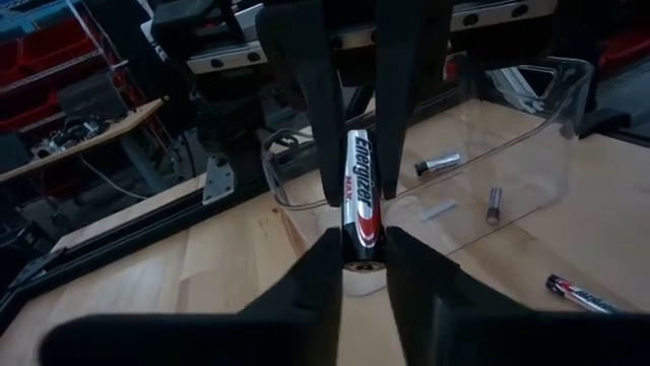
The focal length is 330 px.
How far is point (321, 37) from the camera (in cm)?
12.7
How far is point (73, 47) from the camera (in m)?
2.675
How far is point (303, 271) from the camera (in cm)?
7.4
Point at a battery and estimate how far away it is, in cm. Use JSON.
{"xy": [362, 228], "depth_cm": 10.4}
